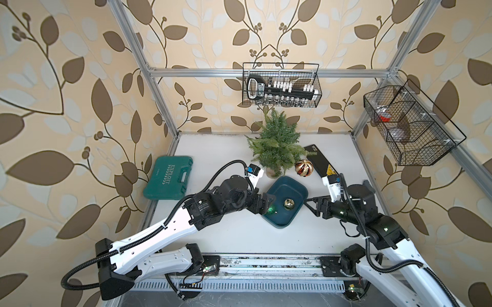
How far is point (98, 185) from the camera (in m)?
0.676
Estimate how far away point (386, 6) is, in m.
0.746
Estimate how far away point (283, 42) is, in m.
0.848
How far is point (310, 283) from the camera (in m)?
0.722
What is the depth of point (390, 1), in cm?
73.6
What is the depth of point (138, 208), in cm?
89.9
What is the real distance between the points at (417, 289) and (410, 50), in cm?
92.4
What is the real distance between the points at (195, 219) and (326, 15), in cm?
90.0
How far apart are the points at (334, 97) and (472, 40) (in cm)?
52.2
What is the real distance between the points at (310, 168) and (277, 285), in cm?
46.7
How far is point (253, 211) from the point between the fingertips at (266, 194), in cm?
10.8
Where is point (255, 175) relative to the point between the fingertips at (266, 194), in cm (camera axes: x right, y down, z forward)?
-4.3, -7.9, -8.6
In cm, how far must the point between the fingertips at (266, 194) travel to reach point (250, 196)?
13.0
